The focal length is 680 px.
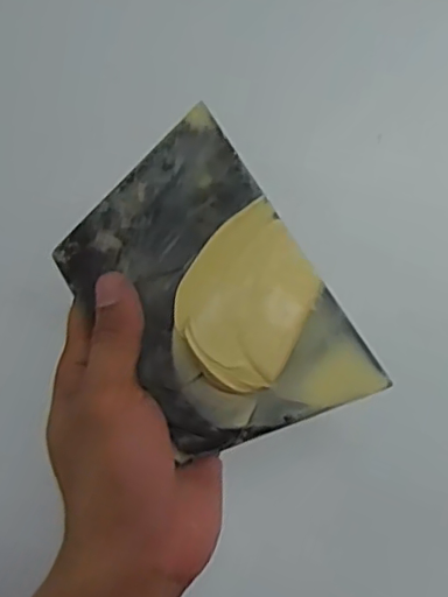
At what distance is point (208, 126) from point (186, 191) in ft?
0.102

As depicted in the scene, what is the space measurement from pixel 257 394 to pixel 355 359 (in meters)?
0.043

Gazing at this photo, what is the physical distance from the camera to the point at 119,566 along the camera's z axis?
265 mm

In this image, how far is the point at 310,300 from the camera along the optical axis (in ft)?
0.931

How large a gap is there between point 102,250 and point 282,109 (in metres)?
0.643

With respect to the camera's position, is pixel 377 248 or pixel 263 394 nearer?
pixel 263 394

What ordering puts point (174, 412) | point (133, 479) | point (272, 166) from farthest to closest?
1. point (272, 166)
2. point (174, 412)
3. point (133, 479)

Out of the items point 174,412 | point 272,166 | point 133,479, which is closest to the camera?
point 133,479

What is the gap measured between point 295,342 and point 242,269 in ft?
0.123

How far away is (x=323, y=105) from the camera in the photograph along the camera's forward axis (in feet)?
2.915

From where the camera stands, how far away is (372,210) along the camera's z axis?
2.983 feet

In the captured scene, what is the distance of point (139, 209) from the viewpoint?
1.009ft

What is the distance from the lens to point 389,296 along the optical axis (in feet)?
3.089

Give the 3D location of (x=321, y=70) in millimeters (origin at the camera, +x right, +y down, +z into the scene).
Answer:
(128, -300, 879)

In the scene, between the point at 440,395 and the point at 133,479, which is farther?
the point at 440,395

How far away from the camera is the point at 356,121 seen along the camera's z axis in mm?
892

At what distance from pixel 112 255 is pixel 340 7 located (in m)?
0.672

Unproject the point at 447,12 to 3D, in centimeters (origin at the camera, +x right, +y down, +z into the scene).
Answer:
(27.8, -35.6, 82.9)

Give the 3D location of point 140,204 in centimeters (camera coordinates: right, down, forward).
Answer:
(-3.8, -4.3, 30.7)

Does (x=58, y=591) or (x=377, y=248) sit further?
(x=377, y=248)

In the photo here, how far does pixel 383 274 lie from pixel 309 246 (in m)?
0.107

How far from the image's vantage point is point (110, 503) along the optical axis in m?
0.264

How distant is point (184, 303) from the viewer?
296 millimetres
